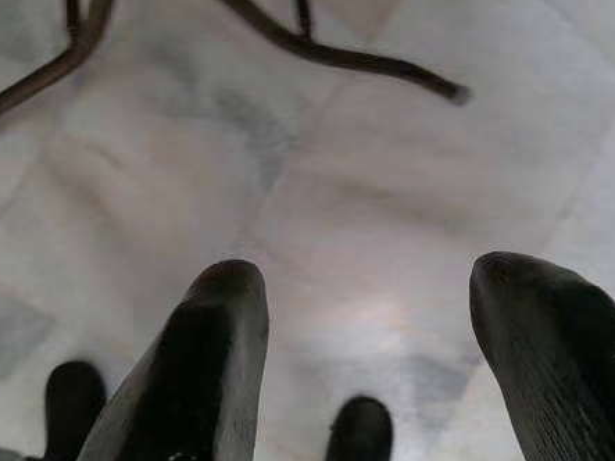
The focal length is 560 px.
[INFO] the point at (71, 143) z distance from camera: 720 mm
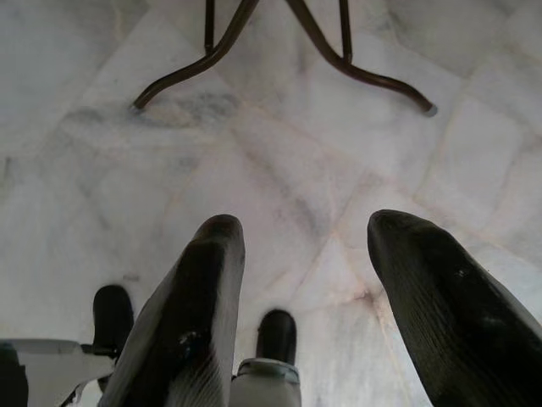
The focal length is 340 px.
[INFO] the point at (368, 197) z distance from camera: 684 mm
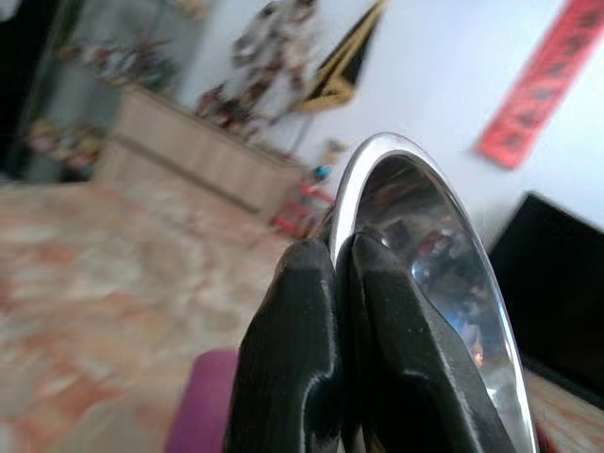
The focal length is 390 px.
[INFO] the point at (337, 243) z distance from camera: 92 mm
